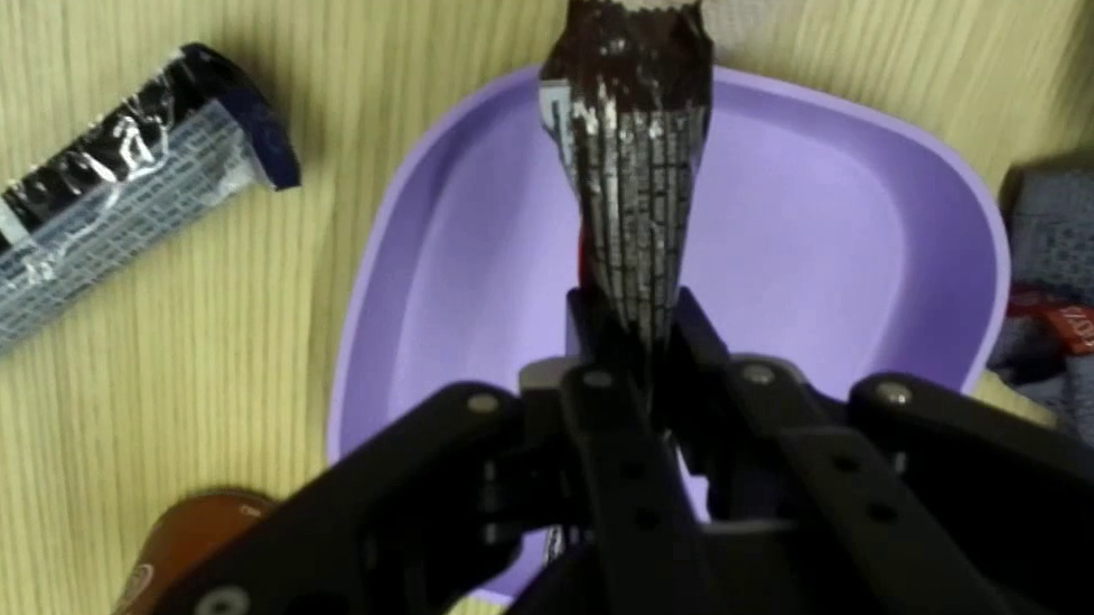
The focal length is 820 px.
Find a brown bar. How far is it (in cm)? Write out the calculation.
Pixel: (639, 164)
Endpoints: (611, 316), (630, 8)
Span in the image = √((630 − 611)² + (316 − 8)²) = 309 px
Real span ≈ 5.4 cm
Distance from the camera = focal length × real span ÷ span in the image = 820 × 5.4 ÷ 309 = 14.3 cm
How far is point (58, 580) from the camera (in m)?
0.302
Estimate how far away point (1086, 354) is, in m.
0.252
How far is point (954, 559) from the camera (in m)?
0.080
